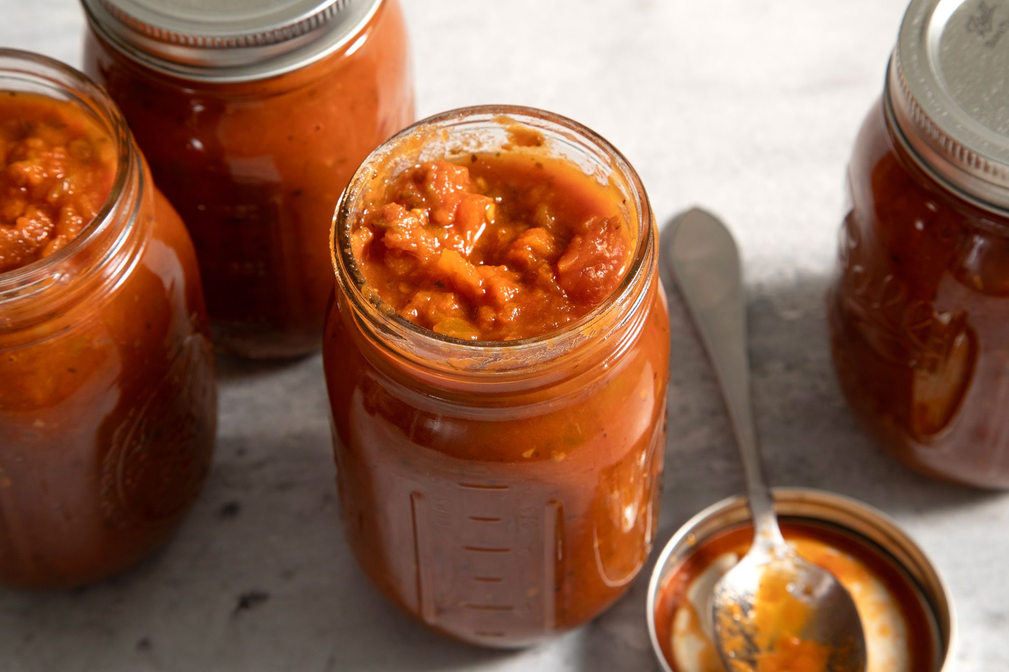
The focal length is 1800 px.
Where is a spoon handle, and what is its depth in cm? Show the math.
Position in the image: (723, 339)
Opposite edges: (696, 209), (772, 542)
Size in the image = sqrt((772 - 696)^2 + (542 - 209)^2) = 342 px
True size: about 11.1 cm
Distance from the camera = focal length * true size / size in the image = 1800 * 11.1 / 342 = 58.4 cm
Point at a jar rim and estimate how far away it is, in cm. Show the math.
Position in the image: (490, 347)
Opposite edges: (330, 247), (654, 229)
Size in the image = sqrt((654 - 330)^2 + (247 - 229)^2) = 324 px
True size: about 7.7 cm
Distance from the camera = focal length * true size / size in the image = 1800 * 7.7 / 324 = 42.8 cm
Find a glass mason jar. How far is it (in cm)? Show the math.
Position in the image: (500, 425)
Opposite edges: (496, 106), (500, 643)
Size in the image = sqrt((500 - 496)^2 + (643 - 106)^2) = 537 px
True size: about 13.6 cm
Distance from the camera = focal length * true size / size in the image = 1800 * 13.6 / 537 = 45.6 cm
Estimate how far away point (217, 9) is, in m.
0.480
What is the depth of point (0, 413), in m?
0.457
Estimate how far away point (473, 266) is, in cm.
44.0
